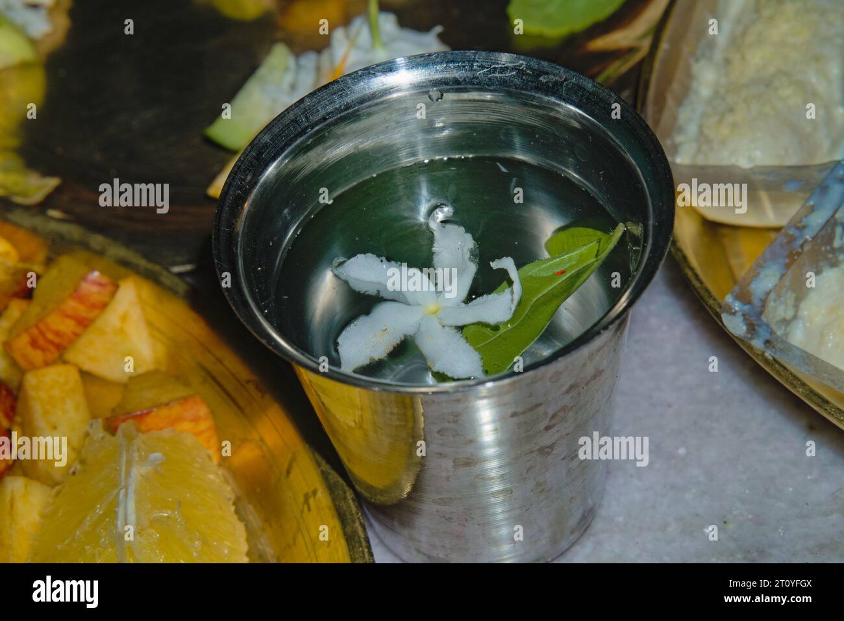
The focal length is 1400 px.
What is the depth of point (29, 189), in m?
0.327
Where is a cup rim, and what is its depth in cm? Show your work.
Position in the image: (380, 84)
Endpoints: (214, 216), (663, 152)
Apparent size = sqrt((663 - 214)^2 + (216 - 152)^2) = 454 px
True size ≈ 7.6 cm
Depth = focal length * true size / apparent size = 1400 * 7.6 / 454 = 23.4 cm
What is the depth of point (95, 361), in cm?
27.7
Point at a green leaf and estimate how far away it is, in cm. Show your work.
Position in the image: (542, 294)
Endpoints: (483, 359), (619, 224)
Apparent size = sqrt((619 - 483)^2 + (359 - 224)^2) = 192 px
True size ≈ 3.2 cm
Depth = focal length * true size / apparent size = 1400 * 3.2 / 192 = 23.3 cm
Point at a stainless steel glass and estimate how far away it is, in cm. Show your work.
Position in the image: (458, 427)
Endpoints: (421, 56), (492, 558)
Apparent size = sqrt((492 - 421)^2 + (558 - 56)^2) = 507 px
True size ≈ 8.6 cm
Depth = focal length * true size / apparent size = 1400 * 8.6 / 507 = 23.7 cm
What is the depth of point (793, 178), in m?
0.283
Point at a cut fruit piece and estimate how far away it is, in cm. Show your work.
Position in the image: (141, 503)
Endpoints: (48, 505), (232, 502)
Apparent size = sqrt((232 - 48)^2 + (505 - 502)^2) = 184 px
True size ≈ 3.3 cm
Depth = focal length * true size / apparent size = 1400 * 3.3 / 184 = 25.1 cm
